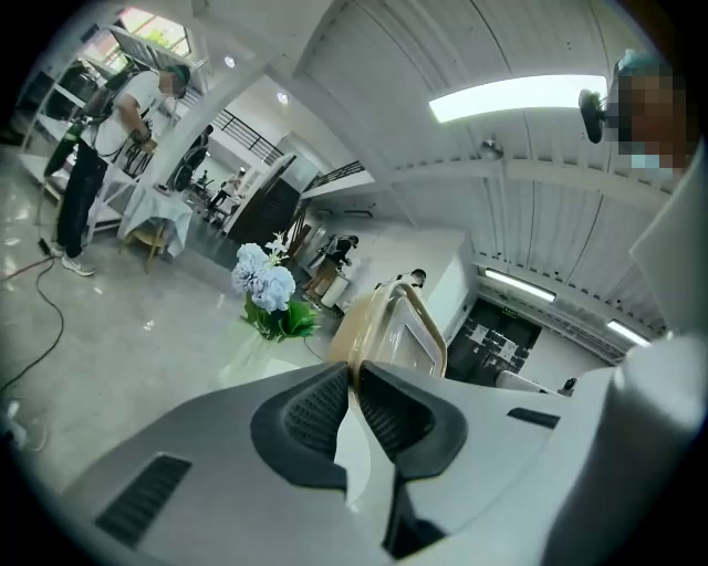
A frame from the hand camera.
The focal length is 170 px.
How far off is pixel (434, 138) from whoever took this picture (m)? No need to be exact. 1.5 metres
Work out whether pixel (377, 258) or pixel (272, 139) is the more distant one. pixel (272, 139)
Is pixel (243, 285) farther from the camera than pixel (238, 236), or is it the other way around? pixel (238, 236)
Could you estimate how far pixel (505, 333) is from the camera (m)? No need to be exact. 3.5 metres
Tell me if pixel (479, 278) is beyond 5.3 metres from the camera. no
